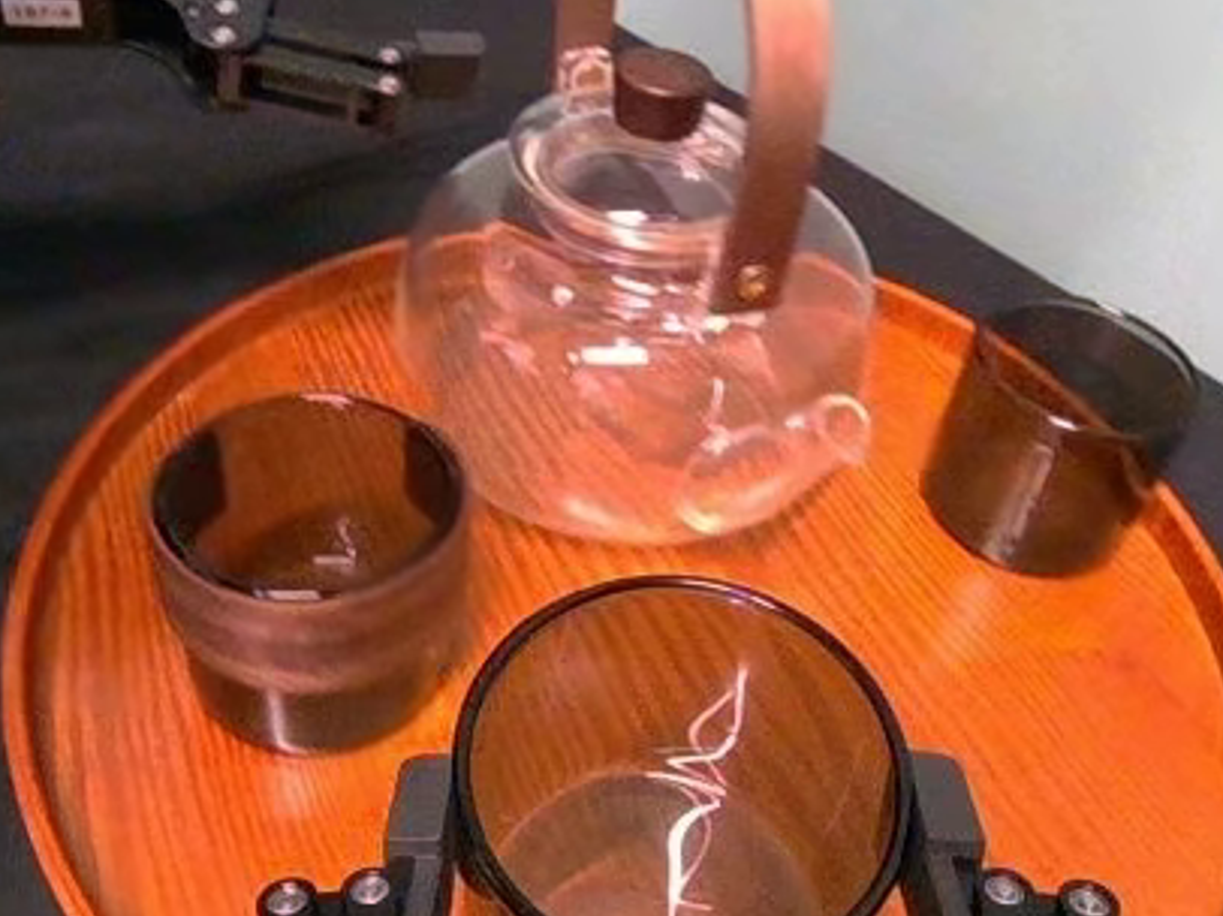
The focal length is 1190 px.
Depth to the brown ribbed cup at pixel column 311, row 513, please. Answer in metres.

About 0.312 m from the camera.

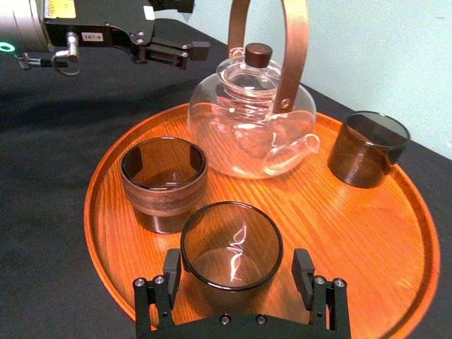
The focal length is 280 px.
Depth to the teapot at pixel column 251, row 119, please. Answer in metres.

About 0.260 m from the camera.

